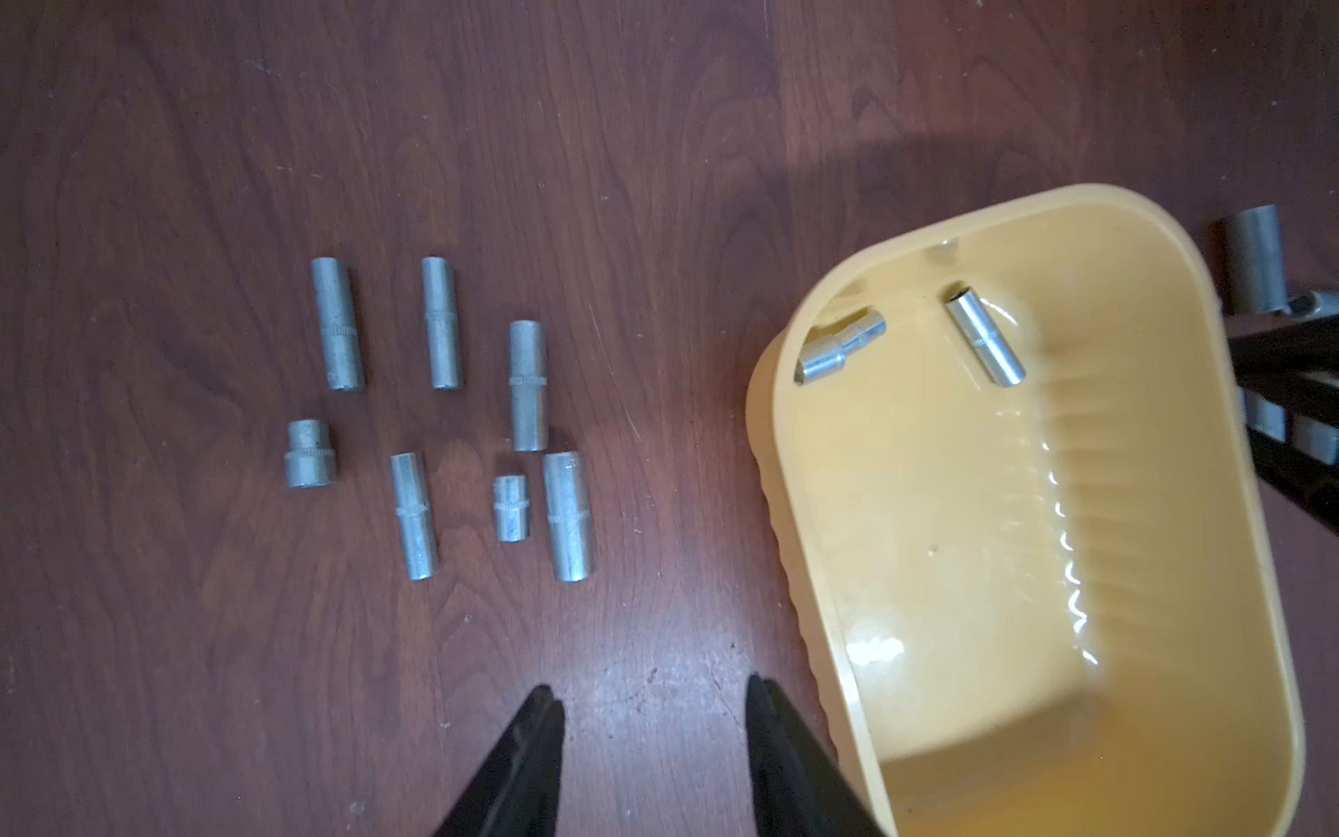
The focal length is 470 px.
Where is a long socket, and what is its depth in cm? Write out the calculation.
Pixel: (406, 463)
Opposite edges: (404, 454), (424, 579)
Size in the image = sqrt((424 - 404)^2 + (579 - 454)^2) = 127 px
True size ≈ 4.7 cm
Distance from the camera = focal length * true size / size in the image = 470 * 4.7 / 127 = 17.4 cm
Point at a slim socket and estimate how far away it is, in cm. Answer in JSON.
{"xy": [328, 268], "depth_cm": 17.7}
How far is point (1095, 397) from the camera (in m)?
0.209
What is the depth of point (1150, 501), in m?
0.200
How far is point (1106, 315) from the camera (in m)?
0.195
